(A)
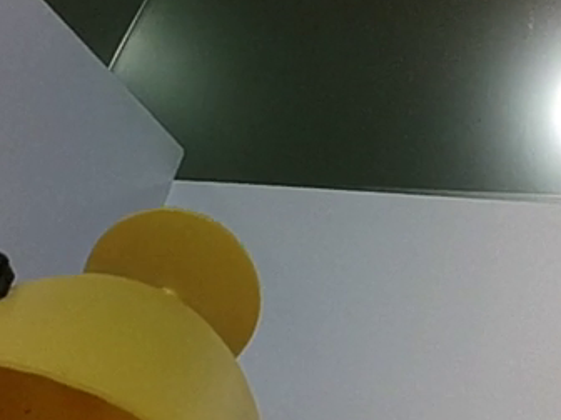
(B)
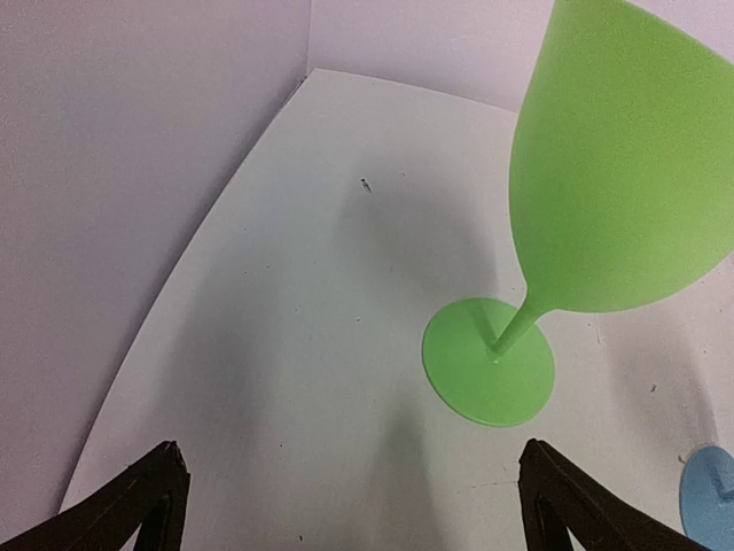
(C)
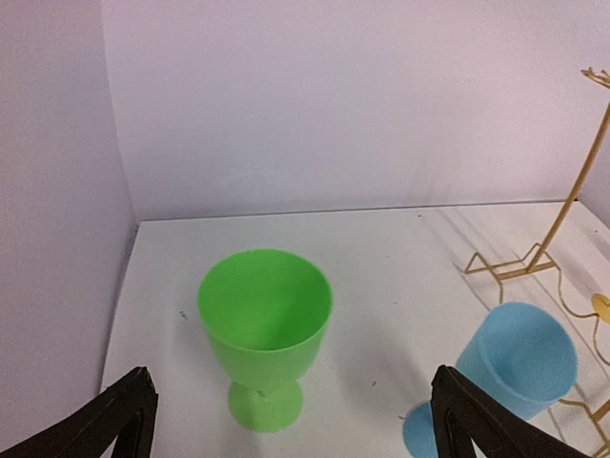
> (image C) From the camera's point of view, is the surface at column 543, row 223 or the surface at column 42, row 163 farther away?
The surface at column 543, row 223.
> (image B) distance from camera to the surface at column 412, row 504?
14.2 cm.
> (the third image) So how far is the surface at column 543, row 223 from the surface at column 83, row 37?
88.3 cm.
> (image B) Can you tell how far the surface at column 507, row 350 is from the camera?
18.9 cm.
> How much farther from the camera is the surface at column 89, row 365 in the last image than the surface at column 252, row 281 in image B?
6.7 cm.
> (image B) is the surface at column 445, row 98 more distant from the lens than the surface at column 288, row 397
Yep.
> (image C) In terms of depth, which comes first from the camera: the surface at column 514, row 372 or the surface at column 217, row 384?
The surface at column 514, row 372.
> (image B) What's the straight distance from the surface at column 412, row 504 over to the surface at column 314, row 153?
24.4 cm.
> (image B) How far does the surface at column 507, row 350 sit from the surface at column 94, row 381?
20.5 cm.
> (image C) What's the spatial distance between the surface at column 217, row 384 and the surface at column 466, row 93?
58.2 cm.
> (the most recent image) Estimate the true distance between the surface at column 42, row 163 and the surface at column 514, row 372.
44.2 cm.
